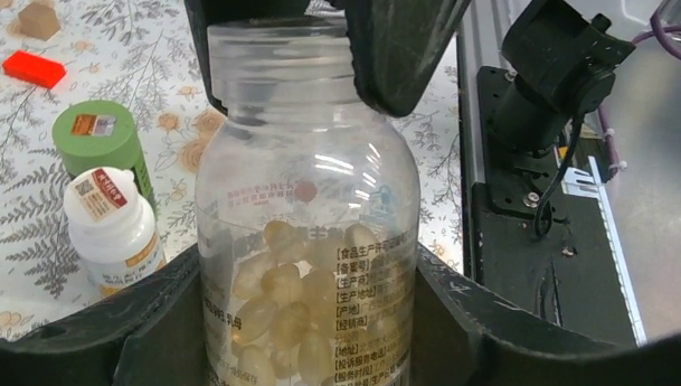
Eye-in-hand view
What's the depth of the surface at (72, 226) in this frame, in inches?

10.2 inches

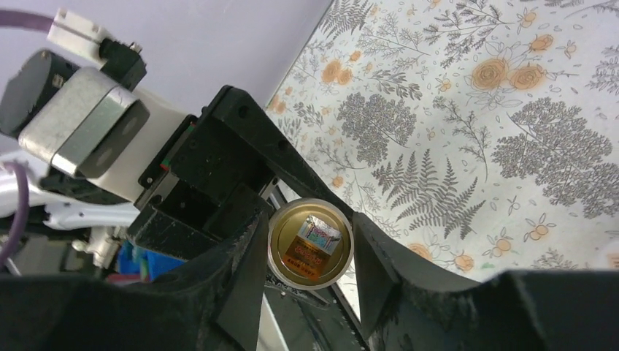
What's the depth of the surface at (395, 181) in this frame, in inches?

16.8 inches

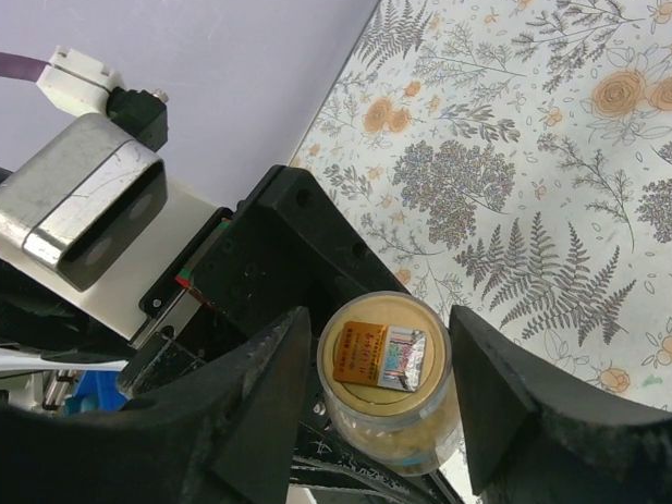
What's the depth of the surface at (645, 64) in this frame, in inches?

13.5 inches

